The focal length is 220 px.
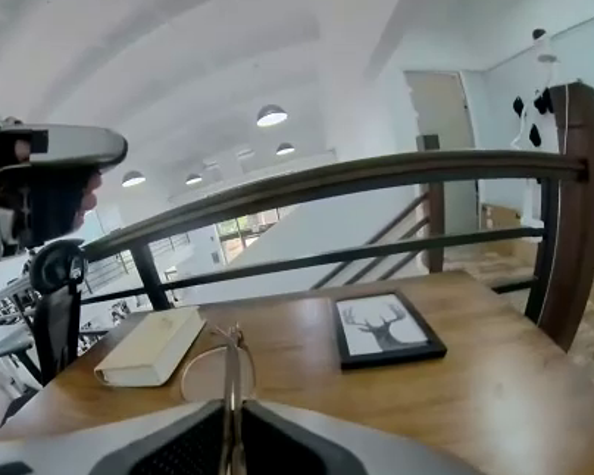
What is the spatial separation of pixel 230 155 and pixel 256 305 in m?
5.776

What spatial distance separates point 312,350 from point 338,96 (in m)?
4.579

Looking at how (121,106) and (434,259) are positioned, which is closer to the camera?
(434,259)

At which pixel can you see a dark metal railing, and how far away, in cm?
(385,172), 53.5 cm

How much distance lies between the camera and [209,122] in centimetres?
466.1

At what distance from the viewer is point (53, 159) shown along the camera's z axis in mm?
93

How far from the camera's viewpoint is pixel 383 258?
2022 mm

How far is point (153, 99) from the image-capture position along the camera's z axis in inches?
130.54

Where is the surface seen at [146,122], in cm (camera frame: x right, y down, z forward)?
(-288.9, -253.7, 378.6)

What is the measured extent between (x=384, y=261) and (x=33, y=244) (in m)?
2.175

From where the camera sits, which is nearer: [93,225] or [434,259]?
[434,259]

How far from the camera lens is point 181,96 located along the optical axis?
358.1 cm

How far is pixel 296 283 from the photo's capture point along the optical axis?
6.763 ft

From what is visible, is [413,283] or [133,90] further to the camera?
[133,90]

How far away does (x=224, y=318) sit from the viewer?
0.464 metres

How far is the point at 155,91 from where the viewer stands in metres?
3.179

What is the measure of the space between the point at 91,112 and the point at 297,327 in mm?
4918

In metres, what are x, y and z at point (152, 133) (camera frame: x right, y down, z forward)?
(-3.029, -2.501, 4.195)
